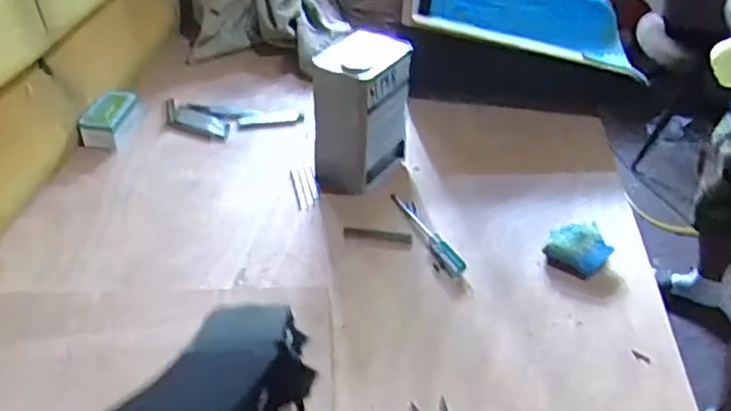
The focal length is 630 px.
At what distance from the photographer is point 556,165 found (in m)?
1.287

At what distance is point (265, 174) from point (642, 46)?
1.949 m

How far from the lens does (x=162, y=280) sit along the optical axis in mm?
926

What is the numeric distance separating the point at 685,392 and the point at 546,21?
1.016 m

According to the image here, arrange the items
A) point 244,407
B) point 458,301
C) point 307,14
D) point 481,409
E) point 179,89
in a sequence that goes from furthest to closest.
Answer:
point 307,14
point 179,89
point 458,301
point 481,409
point 244,407

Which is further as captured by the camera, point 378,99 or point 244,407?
point 378,99

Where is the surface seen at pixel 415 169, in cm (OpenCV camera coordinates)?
(9.3, -6.7, 116.5)

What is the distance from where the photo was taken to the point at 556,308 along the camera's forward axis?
91.9cm

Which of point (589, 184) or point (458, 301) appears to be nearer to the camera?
point (458, 301)

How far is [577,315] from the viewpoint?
909 millimetres

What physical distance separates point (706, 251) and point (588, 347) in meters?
1.115

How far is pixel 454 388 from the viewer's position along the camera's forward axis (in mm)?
791

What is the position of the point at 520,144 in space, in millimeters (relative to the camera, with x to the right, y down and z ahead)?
(331, -130, 1340)

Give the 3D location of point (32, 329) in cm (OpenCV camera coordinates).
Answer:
(-44.0, 16.4, 82.8)

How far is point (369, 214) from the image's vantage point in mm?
1064

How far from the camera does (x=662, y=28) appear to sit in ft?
7.821

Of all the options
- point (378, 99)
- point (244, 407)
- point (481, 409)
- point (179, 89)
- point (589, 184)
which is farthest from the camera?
point (179, 89)

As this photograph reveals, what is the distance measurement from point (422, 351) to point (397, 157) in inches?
17.47

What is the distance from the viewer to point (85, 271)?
0.928 metres

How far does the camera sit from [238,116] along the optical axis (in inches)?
52.07

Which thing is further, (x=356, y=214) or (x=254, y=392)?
(x=356, y=214)

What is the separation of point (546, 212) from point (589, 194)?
0.102 meters

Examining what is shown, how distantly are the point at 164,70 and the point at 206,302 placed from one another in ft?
2.532
